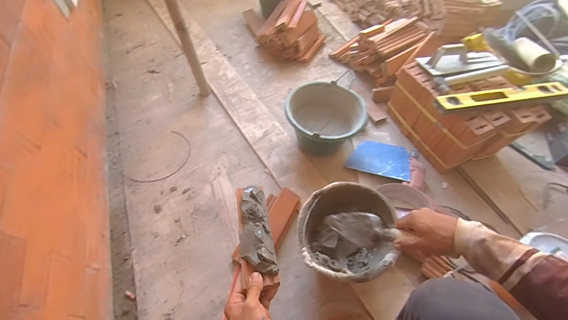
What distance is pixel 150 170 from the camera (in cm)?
95.2

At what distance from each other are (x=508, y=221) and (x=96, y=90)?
155.8cm

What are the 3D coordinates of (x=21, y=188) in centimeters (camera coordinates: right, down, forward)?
(-52.1, 5.7, 53.3)

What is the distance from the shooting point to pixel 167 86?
1.191 m

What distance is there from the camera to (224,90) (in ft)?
3.870

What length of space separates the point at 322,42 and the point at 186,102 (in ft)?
2.475

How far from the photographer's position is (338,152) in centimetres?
101.2

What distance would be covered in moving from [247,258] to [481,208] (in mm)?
826

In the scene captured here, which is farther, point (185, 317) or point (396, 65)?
point (396, 65)

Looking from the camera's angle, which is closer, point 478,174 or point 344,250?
point 344,250

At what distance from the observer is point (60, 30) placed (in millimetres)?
933

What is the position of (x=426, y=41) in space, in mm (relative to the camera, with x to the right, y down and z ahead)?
(578, -478, 1084)

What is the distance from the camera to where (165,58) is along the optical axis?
1.321 metres

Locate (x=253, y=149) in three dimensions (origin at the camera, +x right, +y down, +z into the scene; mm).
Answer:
(-114, -40, 1007)

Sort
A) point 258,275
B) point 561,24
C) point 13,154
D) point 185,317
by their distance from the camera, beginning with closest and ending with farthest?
point 258,275 → point 13,154 → point 185,317 → point 561,24

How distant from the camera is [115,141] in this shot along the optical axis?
1.030 metres

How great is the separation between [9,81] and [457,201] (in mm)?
1265

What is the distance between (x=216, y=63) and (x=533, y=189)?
1.356m

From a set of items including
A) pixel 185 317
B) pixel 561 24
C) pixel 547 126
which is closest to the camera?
pixel 185 317

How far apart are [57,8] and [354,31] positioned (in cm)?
129.9

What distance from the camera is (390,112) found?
1089mm

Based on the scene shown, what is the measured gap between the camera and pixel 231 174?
3.118 ft

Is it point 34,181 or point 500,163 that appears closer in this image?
point 34,181
